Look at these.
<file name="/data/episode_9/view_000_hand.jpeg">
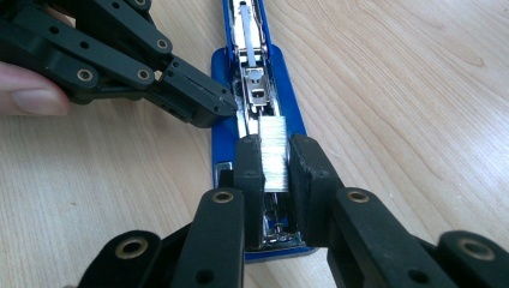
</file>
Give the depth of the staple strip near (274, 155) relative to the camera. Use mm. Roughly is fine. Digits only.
96
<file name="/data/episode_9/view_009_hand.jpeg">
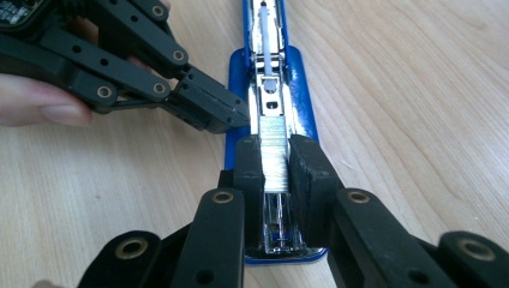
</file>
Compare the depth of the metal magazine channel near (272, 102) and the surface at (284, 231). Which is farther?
metal magazine channel near (272, 102)
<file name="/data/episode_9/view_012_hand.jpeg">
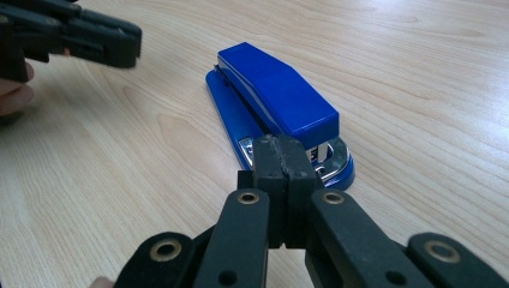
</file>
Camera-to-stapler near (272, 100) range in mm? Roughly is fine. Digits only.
100
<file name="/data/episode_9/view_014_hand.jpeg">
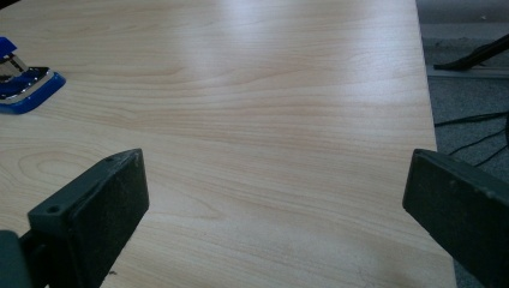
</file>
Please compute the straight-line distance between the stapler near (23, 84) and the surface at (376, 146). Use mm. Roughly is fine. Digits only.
310
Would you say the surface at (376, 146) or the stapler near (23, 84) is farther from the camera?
stapler near (23, 84)
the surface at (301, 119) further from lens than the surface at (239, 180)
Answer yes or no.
Yes
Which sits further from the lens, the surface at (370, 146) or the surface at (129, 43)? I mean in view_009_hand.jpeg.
surface at (370, 146)
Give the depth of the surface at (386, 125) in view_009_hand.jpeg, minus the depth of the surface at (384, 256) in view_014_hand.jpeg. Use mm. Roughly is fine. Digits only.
54
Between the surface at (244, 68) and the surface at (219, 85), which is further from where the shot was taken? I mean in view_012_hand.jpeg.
surface at (219, 85)
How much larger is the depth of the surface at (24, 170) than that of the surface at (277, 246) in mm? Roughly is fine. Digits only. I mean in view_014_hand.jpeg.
66
